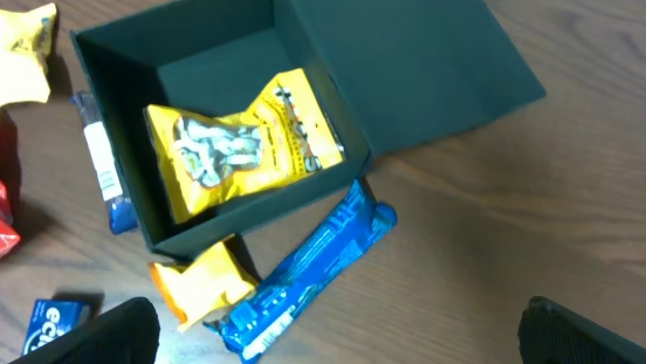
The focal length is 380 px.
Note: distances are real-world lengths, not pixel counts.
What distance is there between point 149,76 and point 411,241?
0.307 metres

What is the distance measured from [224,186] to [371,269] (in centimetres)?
15.3

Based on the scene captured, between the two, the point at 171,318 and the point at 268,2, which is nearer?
the point at 171,318

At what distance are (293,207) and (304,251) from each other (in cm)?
5.5

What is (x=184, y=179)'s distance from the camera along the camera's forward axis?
32.2 cm

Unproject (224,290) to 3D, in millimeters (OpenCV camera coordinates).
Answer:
(-80, 89, 309)

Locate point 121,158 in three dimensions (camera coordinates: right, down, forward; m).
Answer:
(-0.150, -0.017, 0.286)

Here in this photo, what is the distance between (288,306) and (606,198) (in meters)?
0.346

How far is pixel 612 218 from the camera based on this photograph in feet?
1.247

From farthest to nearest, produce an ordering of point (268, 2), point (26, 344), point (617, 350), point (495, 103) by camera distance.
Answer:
point (495, 103), point (268, 2), point (26, 344), point (617, 350)

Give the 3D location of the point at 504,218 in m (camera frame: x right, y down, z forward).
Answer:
(0.182, 0.036, 0.373)

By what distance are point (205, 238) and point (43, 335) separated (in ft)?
0.476

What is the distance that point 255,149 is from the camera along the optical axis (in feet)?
1.089

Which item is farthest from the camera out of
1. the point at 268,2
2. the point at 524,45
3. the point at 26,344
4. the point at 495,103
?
the point at 524,45

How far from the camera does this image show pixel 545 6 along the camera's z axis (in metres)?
0.449

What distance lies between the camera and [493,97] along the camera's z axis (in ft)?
1.330

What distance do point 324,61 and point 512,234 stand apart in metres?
0.246

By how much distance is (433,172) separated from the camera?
1.251ft

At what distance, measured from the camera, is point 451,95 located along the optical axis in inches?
15.78

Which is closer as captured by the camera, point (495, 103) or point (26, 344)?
point (26, 344)

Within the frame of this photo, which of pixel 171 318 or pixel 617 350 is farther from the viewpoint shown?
pixel 171 318

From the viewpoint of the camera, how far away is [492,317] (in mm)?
344

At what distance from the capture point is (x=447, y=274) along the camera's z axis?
0.353 metres
